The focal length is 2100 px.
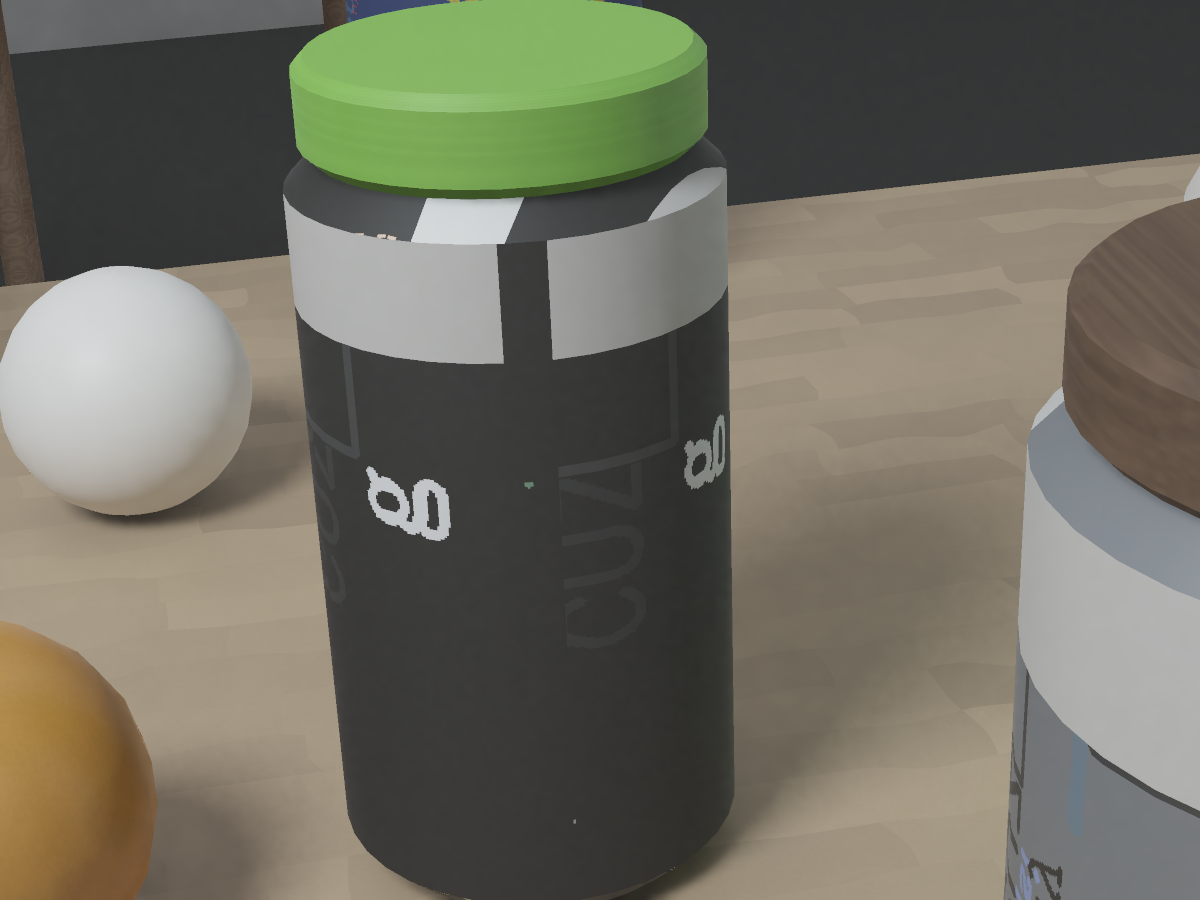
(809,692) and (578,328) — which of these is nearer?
(578,328)

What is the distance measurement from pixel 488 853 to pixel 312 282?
0.313 ft

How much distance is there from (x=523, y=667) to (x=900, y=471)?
194mm

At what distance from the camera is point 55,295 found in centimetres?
46.6

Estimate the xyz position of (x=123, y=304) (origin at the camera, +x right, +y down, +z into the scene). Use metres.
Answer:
(-0.104, -0.032, 0.459)

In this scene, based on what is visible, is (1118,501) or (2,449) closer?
(1118,501)

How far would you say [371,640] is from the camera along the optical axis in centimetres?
32.8

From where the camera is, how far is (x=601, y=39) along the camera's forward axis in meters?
0.312

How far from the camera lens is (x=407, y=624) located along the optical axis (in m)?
0.321

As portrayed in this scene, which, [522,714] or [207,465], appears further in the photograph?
[207,465]

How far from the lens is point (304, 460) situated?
0.511 metres

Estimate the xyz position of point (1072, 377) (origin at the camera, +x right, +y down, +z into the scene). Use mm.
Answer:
(49, -8, 218)

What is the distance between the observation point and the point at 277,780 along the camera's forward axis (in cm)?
38.3

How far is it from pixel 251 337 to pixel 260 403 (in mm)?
48

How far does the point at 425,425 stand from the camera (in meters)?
0.305

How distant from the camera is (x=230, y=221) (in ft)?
8.846
